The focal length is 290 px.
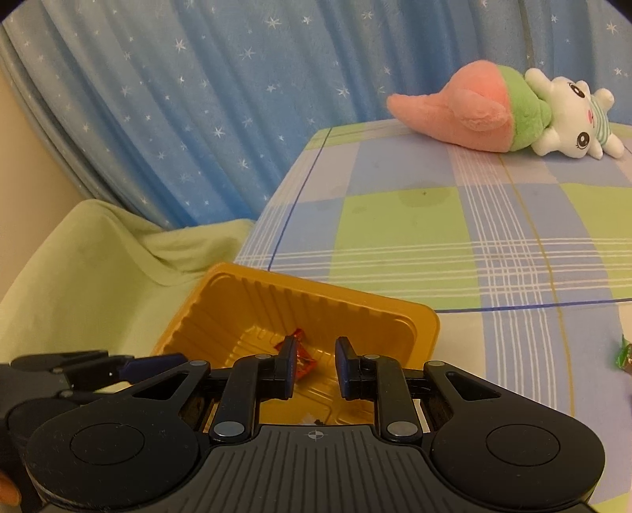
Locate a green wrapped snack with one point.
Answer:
(623, 355)

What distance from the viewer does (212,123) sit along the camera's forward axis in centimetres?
65.4

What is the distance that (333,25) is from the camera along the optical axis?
0.424 metres

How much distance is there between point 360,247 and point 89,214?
1.013 meters

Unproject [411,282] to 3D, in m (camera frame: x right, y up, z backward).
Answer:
(0.090, -0.008, -0.268)

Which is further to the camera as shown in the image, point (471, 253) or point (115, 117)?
point (115, 117)

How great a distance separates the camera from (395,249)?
0.982 feet

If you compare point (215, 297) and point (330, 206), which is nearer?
point (215, 297)

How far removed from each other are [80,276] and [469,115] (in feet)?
3.613

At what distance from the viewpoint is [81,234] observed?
2.559ft

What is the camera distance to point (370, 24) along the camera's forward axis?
40.7cm

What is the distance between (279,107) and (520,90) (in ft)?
1.713

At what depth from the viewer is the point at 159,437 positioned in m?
0.050

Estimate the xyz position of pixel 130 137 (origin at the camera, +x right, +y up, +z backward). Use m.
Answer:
(-0.584, 0.430, -0.730)

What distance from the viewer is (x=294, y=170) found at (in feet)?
1.601

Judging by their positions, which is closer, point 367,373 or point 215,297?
point 367,373

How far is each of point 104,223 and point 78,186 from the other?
0.323 meters

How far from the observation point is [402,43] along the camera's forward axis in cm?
43.6
